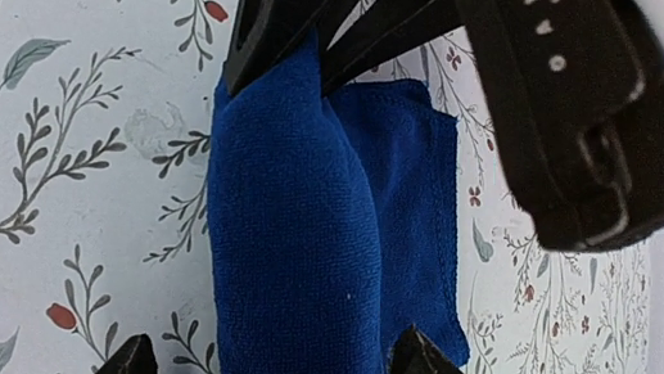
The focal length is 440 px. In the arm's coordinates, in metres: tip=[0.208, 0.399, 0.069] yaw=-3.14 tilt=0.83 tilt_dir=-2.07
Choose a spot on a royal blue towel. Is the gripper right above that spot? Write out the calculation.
Royal blue towel: pixel (306, 271)
Spot straight below the gripper: (237, 337)
Gap right in the image: about 0.014 m
Gap up in the image: about 0.019 m
Image right, in the arm's axes = (cos(yaw), sin(yaw)) = (cos(-3.14), sin(-3.14)) = (-1.000, -0.002)
Image up, in the arm's axes = (-sin(yaw), cos(yaw)) = (0.002, -1.000)
Move = gap right * image right + gap up * image up = 0.014 * (-1.000, -0.002) + 0.019 * (0.002, -1.000) = (-0.014, -0.019) m
Goal = tip + move = (0.208, 0.399) + (-0.014, -0.019) = (0.194, 0.380) m
Distance to move = sqrt((-0.014)^2 + (-0.019)^2) = 0.024 m
Lined up (within 0.02 m)? 0.024 >= 0.02, so no
